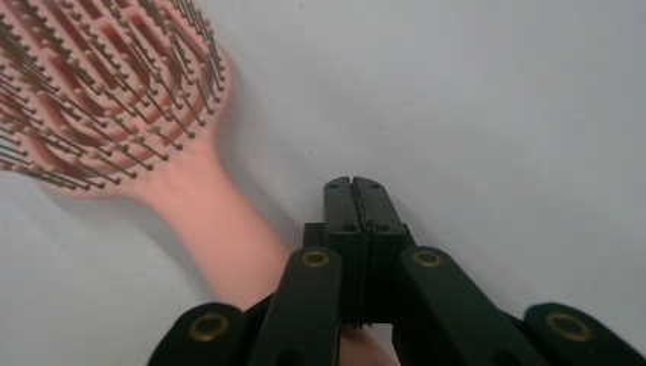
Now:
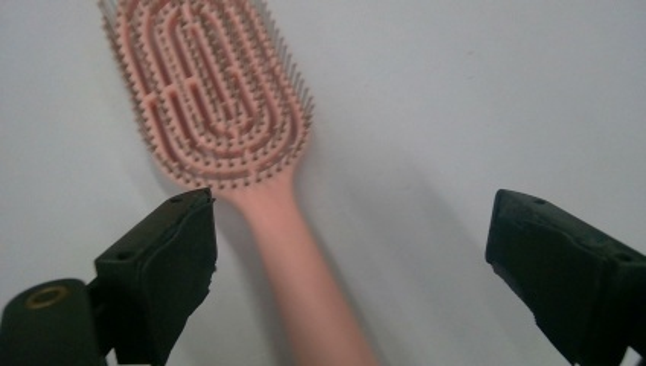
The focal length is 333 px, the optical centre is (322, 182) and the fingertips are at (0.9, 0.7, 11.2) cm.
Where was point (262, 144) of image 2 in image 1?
[164, 108]
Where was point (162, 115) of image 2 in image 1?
[22, 108]
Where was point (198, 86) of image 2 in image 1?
[59, 55]
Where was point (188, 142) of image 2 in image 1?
[64, 133]
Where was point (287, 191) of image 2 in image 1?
[207, 160]
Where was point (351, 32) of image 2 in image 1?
out of view
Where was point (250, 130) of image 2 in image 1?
[143, 95]
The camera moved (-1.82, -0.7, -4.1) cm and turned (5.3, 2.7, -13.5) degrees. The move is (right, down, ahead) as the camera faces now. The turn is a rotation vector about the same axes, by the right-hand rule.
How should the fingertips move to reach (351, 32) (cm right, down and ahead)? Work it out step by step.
Same point in image 1: out of view, so can't triangulate
Estimated depth ≈ 19.1 cm
Right of the camera = (x - centre x) * depth / focal length = (351 - 322) * 19.1 / 333 = 1.7 cm
Down from the camera = (y - centre y) * depth / focal length = (32 - 182) * 19.1 / 333 = -8.6 cm
Offset = (right, down, depth) - fingertips = (1.7, -8.6, 19.1) - (0.9, 0.7, 11.2) = (0.8, -9.3, 7.9) cm
Between the fingers? no
